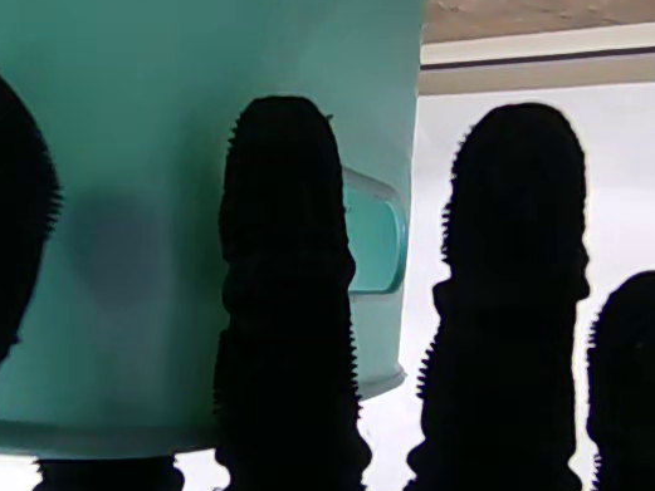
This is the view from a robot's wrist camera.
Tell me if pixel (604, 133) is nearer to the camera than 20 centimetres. No.
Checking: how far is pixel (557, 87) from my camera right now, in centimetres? 43.3
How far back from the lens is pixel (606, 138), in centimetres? 41.4
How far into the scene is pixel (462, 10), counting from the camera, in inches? 13.6
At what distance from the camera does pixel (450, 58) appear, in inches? 16.1
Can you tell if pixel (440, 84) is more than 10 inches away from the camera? Yes.
